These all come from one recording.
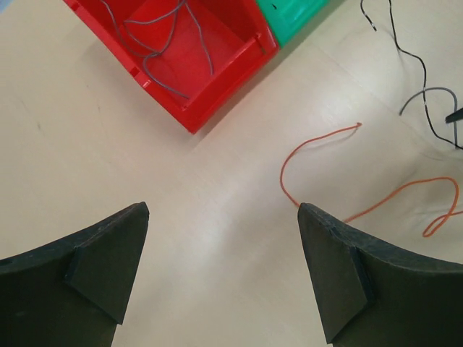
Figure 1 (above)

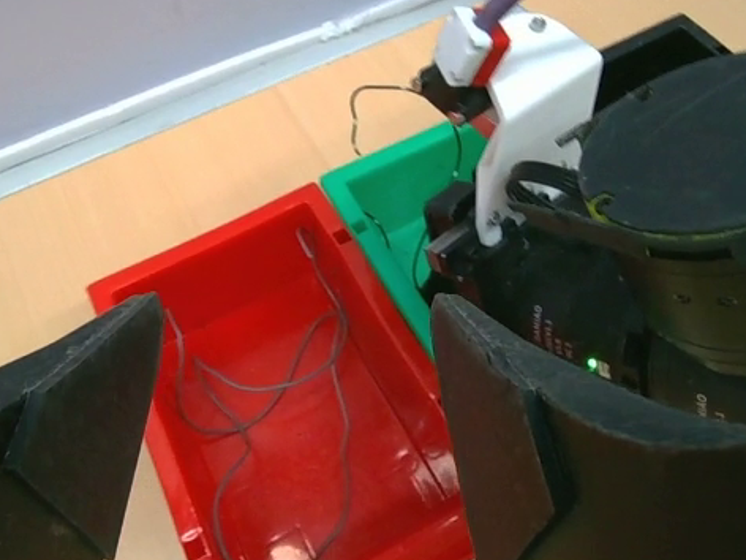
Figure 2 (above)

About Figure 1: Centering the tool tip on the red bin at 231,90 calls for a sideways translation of 0.2 in to the right.
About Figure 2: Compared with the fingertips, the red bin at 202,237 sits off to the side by 1.9 in to the left.
